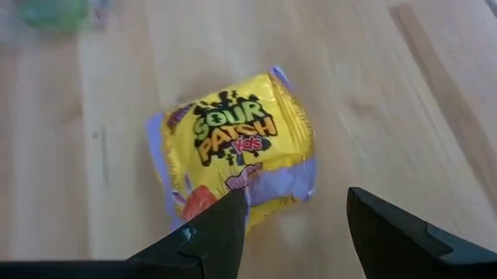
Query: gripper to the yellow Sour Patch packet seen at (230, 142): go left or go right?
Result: left
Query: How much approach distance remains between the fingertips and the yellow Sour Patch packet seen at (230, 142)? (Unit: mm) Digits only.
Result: 18
